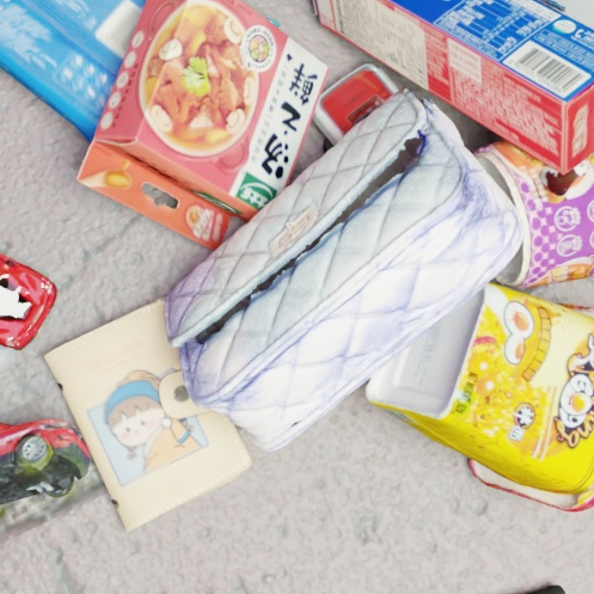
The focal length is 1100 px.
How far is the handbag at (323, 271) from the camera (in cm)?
59.0
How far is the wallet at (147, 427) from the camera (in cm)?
64.3
